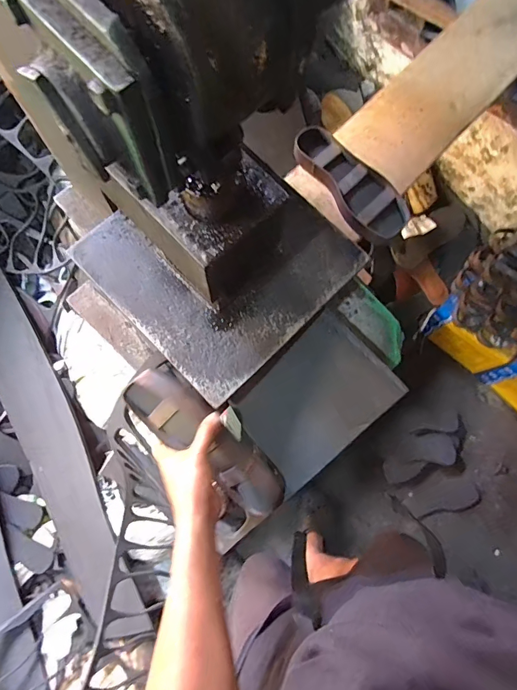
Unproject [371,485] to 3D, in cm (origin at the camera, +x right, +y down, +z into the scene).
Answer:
(36.4, 45.1, 128.9)

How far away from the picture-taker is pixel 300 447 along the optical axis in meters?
0.610

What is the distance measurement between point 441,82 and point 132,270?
27.62 inches

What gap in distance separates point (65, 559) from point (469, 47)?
5.214ft

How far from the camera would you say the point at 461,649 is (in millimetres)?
248

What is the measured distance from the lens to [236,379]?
51.3 cm

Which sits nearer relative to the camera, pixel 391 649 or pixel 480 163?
pixel 391 649

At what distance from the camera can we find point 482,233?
1.207 metres

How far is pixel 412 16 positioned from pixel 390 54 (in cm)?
12.3

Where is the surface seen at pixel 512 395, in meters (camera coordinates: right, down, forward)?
(0.836, 0.167, 1.315)

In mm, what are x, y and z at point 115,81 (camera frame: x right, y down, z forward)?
(-75, -139, 211)

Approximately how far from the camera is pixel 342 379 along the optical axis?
0.572m

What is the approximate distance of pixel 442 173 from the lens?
1.151m

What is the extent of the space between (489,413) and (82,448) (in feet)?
4.221

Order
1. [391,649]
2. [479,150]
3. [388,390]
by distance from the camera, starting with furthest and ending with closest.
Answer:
[479,150]
[388,390]
[391,649]

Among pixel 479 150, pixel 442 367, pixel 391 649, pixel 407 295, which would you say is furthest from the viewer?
pixel 442 367

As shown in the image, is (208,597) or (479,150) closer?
(208,597)

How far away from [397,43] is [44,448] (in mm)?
1425

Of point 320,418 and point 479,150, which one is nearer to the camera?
point 320,418

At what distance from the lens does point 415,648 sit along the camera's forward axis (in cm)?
26.6

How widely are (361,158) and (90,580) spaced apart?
1280 mm

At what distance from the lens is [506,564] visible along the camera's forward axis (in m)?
1.224

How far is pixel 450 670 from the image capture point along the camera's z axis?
0.233 metres
